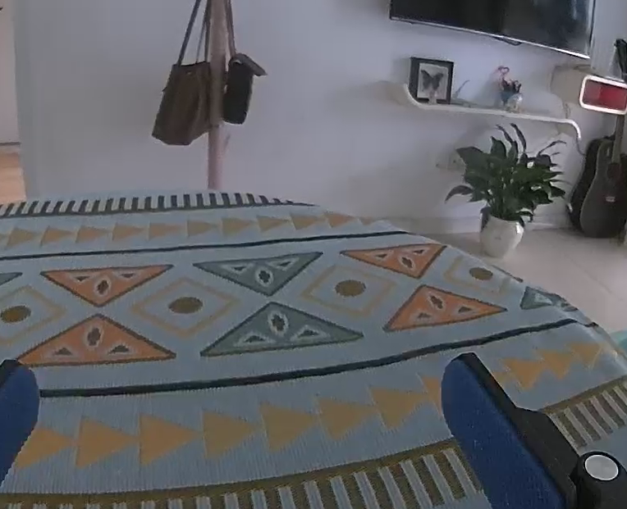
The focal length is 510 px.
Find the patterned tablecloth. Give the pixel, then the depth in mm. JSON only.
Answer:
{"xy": [159, 303], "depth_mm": 282}

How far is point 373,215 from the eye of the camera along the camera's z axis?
208.8cm

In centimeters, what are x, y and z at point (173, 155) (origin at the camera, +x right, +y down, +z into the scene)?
(-50.2, -35.9, 175.3)

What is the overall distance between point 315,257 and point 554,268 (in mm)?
2003

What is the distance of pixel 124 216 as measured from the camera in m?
0.369

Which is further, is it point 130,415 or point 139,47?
point 139,47

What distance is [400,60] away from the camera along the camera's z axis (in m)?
1.817

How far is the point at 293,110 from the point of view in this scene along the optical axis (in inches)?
70.77

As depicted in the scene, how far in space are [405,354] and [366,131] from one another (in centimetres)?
174.0

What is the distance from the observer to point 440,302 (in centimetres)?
31.1

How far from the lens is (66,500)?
0.161m

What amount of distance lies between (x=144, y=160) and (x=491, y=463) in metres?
1.807

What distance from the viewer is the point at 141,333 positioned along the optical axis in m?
0.257

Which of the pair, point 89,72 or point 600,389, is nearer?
point 600,389

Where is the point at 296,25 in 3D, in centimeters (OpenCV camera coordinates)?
(-4.3, -80.5, 165.7)

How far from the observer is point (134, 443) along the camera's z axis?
0.194m

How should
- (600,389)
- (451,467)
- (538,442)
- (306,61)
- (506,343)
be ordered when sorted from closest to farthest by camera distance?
1. (538,442)
2. (451,467)
3. (600,389)
4. (506,343)
5. (306,61)

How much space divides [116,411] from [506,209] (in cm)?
197.1
